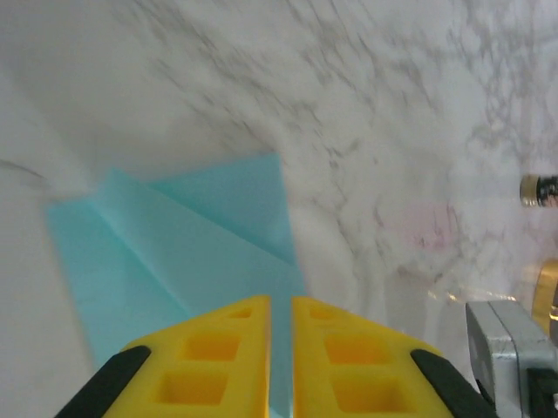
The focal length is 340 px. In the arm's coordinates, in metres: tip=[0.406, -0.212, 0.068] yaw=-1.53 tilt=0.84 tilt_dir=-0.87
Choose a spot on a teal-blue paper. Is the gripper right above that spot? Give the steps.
Teal-blue paper: at (159, 252)
Going straight down, the gripper lands at: (189, 275)
Offset right in the image ~ -0.013 m
Offset up in the image ~ 0.011 m
Image right, in the arm's axes = (cos(yaw), sin(yaw)) = (cos(-1.53), sin(-1.53)) = (0.041, -0.999)
Image up, in the arm's axes = (-sin(yaw), cos(yaw)) = (0.999, 0.041)
Move = offset right * image right + offset up * image up = -0.013 * (0.041, -0.999) + 0.011 * (0.999, 0.041) = (0.010, 0.013) m
Target = tip + move = (0.406, -0.212) + (0.010, 0.013) = (0.416, -0.199) m
Length of the move = sqrt(0.010**2 + 0.013**2) = 0.016 m
Lined up (within 0.02 m)? 0.016 < 0.02, so yes
